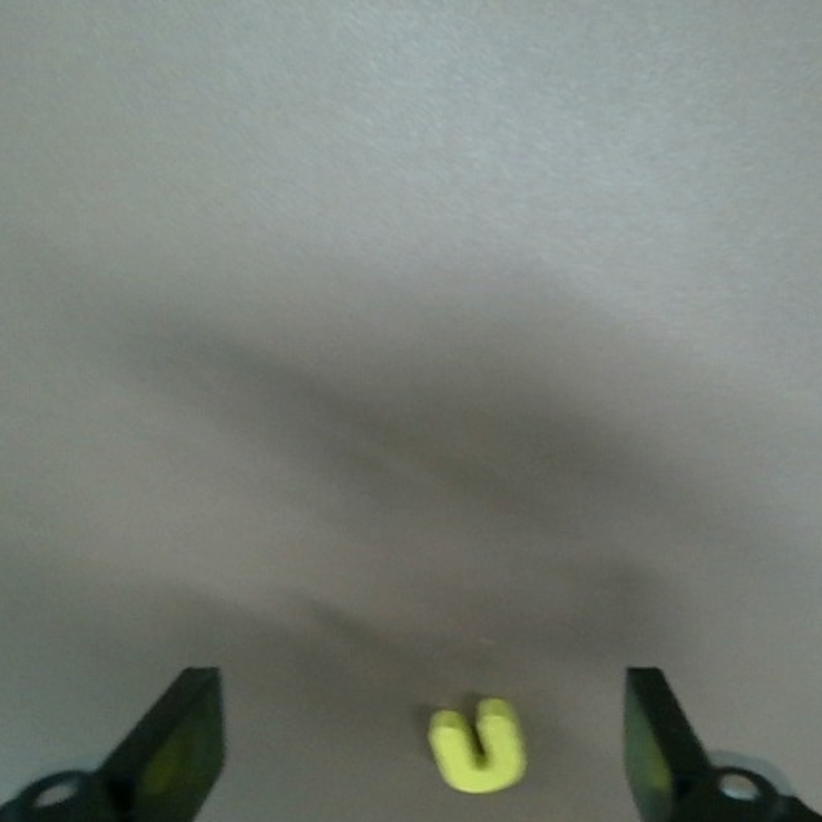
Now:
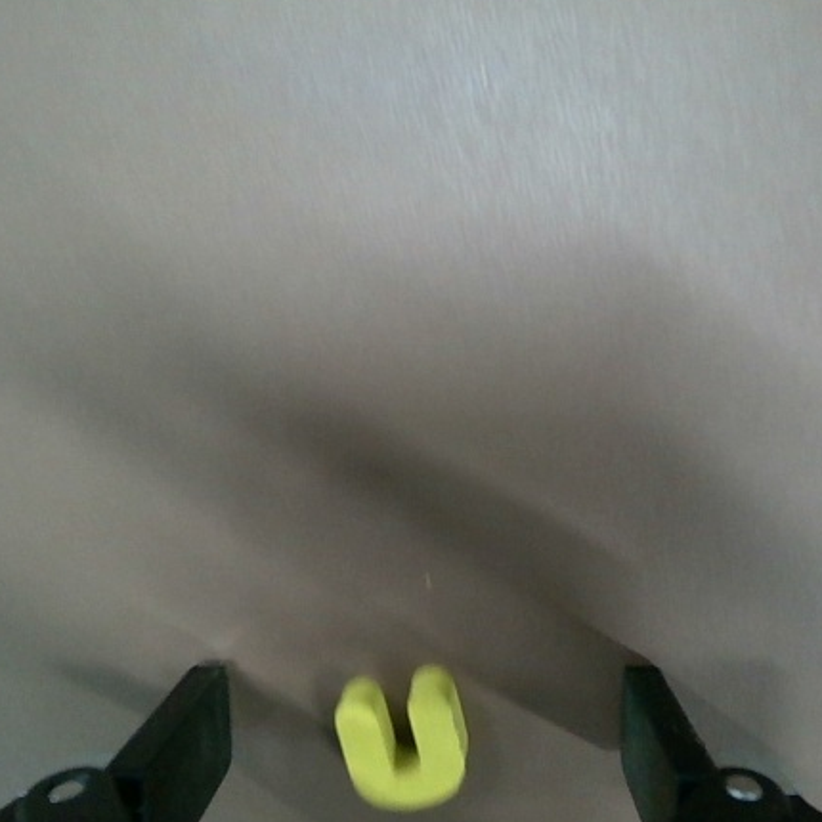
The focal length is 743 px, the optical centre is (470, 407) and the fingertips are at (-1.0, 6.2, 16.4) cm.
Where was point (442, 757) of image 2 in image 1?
[507, 754]
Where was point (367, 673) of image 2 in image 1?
[447, 704]
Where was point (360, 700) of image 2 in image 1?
[446, 725]
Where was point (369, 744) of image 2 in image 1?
[457, 753]
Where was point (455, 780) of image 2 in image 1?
[518, 770]
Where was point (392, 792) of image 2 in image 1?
[475, 781]
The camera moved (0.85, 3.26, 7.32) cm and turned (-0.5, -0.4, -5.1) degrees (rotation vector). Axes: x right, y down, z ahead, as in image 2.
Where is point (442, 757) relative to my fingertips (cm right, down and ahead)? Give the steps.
Match in image 1: (507, 754)
Lens distortion: small
Corrected for the turn = (507, 754) rotated by (0.5, 0.4, 5.1) degrees = (481, 748)
Shift in x = 481 - 442 = 39 px
Pixels from centre = 481 - 470 = 11 px
Depth = (focal length * move right - pixels from centre * move ahead) / shift = (743 * 0.85 - 11 * 7.32) / 39 = (631.55 - 80.52) / 39 = 551.03 / 39 = 14.1 cm
Right of the camera = (x - centre x) * depth / focal length = (442 - 470) * 14.1 / 743 = -0.5 cm
Down from the camera = (y - centre y) * depth / focal length = (757 - 407) * 14.1 / 743 = 6.6 cm
From the fingertips = (right, down, depth) - fingertips = (-0.5, 6.6, 14.1) - (-1.0, 6.2, 16.4) = (0.5, 0.4, -2.3) cm
Between the fingers? yes
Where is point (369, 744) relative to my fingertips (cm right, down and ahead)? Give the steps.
Match in image 1: (457, 753)
Lens distortion: small
Corrected for the turn = (457, 753) rotated by (0.5, 0.4, 5.1) degrees = (432, 743)
Shift in x = 432 - 369 = 63 px
Pixels from centre = 432 - 470 = -38 px
Depth = (focal length * move right - pixels from centre * move ahead) / shift = (743 * 0.85 - (-38) * 7.32) / 63 = (631.55 - (-278.16)) / 63 = 909.71 / 63 = 14.4 cm
Right of the camera = (x - centre x) * depth / focal length = (369 - 470) * 14.4 / 743 = -2.0 cm
Down from the camera = (y - centre y) * depth / focal length = (744 - 407) * 14.4 / 743 = 6.5 cm
From the fingertips = (right, down, depth) - fingertips = (-2.0, 6.5, 14.4) - (-1.0, 6.2, 16.4) = (-1.0, 0.3, -2.0) cm
Between the fingers? yes
